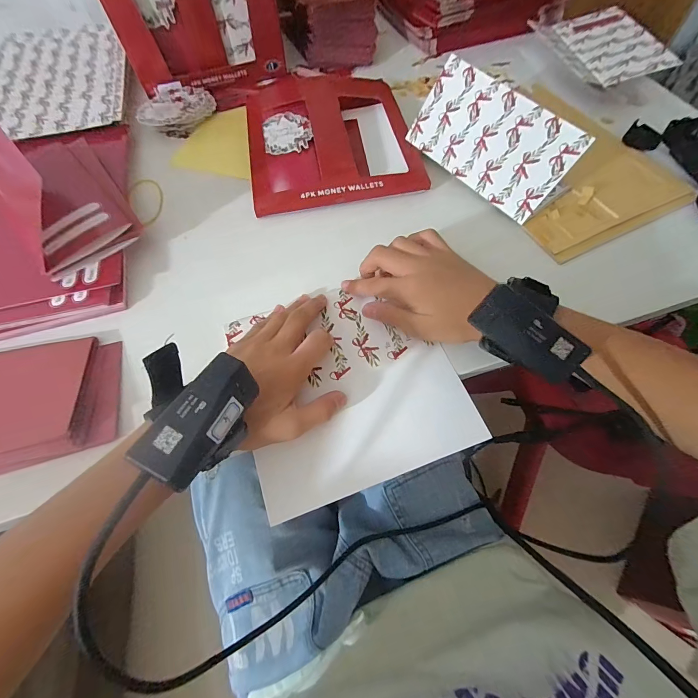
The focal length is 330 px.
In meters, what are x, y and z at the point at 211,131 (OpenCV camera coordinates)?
(-0.178, -0.282, 0.431)

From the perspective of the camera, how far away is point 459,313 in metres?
0.25

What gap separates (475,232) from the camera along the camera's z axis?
13.98 inches

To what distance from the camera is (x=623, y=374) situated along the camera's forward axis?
0.727ft

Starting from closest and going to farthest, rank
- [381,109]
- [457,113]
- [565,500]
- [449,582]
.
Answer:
[449,582] → [457,113] → [381,109] → [565,500]

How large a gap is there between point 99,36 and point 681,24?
136.6cm

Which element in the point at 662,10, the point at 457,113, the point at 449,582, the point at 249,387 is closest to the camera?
the point at 249,387

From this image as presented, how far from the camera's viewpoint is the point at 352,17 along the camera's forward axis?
0.46 m

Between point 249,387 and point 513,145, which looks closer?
point 249,387

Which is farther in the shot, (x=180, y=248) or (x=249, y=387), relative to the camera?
(x=180, y=248)

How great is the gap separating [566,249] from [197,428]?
35.8cm

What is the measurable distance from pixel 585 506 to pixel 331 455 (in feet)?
2.28

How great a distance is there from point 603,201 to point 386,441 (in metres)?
0.35

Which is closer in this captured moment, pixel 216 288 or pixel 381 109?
pixel 216 288

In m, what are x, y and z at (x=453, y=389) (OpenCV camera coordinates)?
(0.084, 0.033, 0.266)

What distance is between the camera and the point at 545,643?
0.25 m

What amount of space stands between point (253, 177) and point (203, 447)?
32.0 cm

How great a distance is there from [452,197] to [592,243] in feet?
0.48

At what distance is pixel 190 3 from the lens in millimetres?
398

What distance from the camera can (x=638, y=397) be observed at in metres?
0.22

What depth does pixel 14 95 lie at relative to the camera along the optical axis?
43.4cm

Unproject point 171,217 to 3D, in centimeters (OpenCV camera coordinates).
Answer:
(-19.6, -14.5, 36.6)

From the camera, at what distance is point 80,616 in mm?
150
